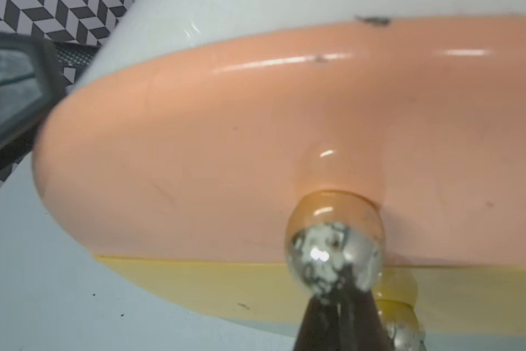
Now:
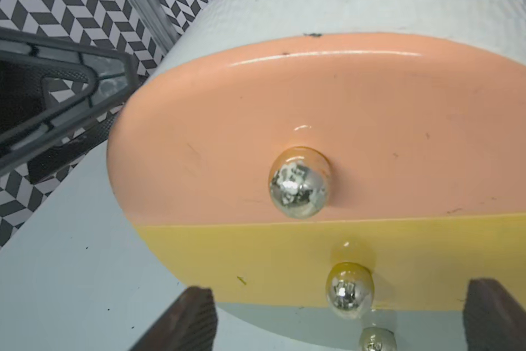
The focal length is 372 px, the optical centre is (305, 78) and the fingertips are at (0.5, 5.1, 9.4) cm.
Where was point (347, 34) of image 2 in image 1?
[444, 19]
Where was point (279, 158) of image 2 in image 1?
[301, 207]
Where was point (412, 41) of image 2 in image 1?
out of view
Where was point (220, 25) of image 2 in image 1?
out of view
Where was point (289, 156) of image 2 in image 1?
[316, 205]
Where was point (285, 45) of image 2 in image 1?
[321, 39]
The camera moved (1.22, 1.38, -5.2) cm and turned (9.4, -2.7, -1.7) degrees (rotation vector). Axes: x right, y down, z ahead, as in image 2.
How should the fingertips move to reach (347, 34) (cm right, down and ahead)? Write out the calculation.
Same point in image 1: (444, 19)
Lens distortion: small
Corrected for the turn = (444, 19) rotated by (-9.4, 2.7, 1.7) degrees = (463, 84)
Disparity in x = 463 - 347 = 116 px
Pixels from centre = 463 - 305 = 158 px
Depth = (focal length * move right - pixels from centre * move ahead) / disparity = (372 * 1.22 - 158 * (-5.2)) / 116 = (453.84 - (-821.6)) / 116 = 1275.44 / 116 = 11.0 cm
Right of the camera = (x - centre x) * depth / focal length = (347 - 305) * 11.0 / 372 = 1.2 cm
Down from the camera = (y - centre y) * depth / focal length = (34 - 78) * 11.0 / 372 = -1.3 cm
From the fingertips = (right, down, depth) - fingertips = (1.2, -1.3, 11.0) - (0.5, 5.1, 9.4) = (0.7, -6.4, 1.6) cm
Is that point where the fingertips would close? no
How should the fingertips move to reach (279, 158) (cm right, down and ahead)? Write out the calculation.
Same point in image 1: (301, 207)
Lens distortion: small
Corrected for the turn = (301, 207) rotated by (-9.4, 2.7, 1.7) degrees = (314, 280)
Disparity in y = 280 - 158 = 122 px
Pixels from centre = 280 - 78 = 202 px
Depth = (focal length * move down - pixels from centre * move ahead) / disparity = (372 * 1.38 - 202 * (-5.2)) / 122 = (513.36 - (-1050.4)) / 122 = 1563.76 / 122 = 12.8 cm
Right of the camera ~ -0.9 cm
Down from the camera ~ 2.6 cm
From the fingertips = (right, down, depth) - fingertips = (-0.9, 2.6, 12.8) - (0.5, 5.1, 9.4) = (-1.4, -2.5, 3.4) cm
Is that point where the fingertips would close? no
